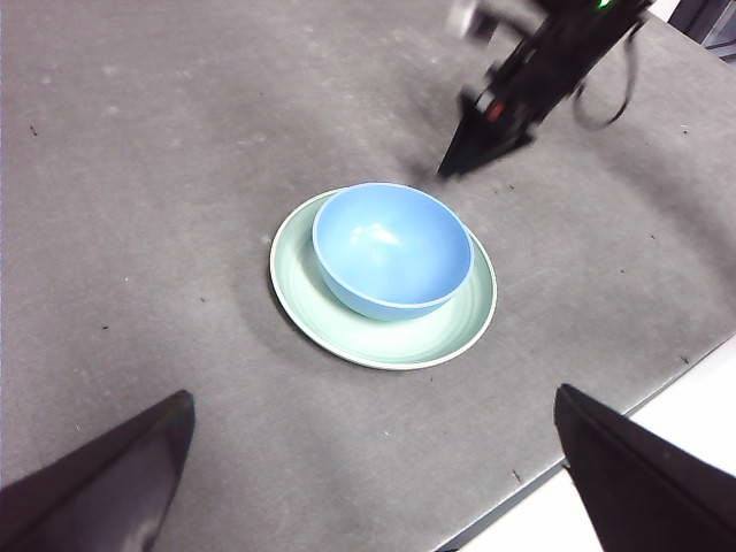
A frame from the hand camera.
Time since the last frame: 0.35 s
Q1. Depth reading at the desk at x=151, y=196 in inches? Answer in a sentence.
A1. The camera's distance to the desk at x=151, y=196 comes out to 19.0 inches.

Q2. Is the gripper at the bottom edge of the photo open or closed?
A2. It is open.

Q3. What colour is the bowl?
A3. The bowl is light blue.

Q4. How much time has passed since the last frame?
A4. 0.35 s

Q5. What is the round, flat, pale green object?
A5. It is a plate.

